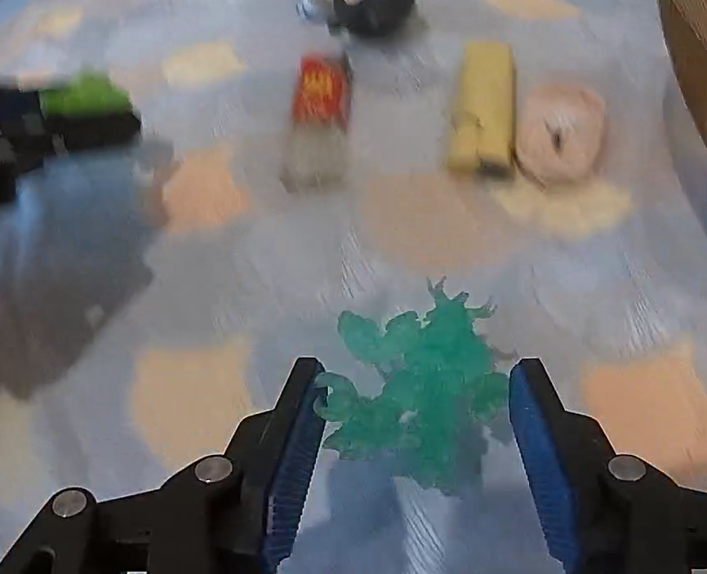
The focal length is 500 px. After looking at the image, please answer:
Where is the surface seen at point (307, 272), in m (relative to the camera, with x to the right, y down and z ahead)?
(-0.016, -0.005, 0.170)

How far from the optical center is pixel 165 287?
0.574 ft

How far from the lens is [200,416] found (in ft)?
0.491

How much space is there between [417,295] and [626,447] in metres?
0.081

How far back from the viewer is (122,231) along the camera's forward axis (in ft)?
0.628

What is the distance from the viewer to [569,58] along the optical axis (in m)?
0.209

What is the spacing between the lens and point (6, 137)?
0.128m

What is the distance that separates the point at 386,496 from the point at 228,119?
0.171 m

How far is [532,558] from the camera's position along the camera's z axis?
116 millimetres

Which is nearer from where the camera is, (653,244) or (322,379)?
(322,379)

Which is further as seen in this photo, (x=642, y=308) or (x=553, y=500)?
(x=642, y=308)

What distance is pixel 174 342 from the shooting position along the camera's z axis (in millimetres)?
164

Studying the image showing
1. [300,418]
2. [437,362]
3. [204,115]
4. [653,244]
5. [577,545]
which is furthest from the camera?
[204,115]

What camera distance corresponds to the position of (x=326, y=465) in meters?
0.138

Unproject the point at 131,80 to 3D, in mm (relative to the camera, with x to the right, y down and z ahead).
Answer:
(-128, -111, 246)

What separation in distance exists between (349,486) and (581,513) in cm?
7.9

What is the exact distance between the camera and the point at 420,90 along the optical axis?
0.684 ft

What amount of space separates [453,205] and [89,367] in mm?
145

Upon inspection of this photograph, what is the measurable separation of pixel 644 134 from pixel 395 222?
0.378 feet

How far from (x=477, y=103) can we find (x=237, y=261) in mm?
111

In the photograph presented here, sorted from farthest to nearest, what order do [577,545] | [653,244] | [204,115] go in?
[204,115]
[653,244]
[577,545]

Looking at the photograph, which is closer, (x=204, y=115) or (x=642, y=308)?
(x=642, y=308)

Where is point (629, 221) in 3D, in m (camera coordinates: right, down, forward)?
(0.099, -0.022, 0.161)
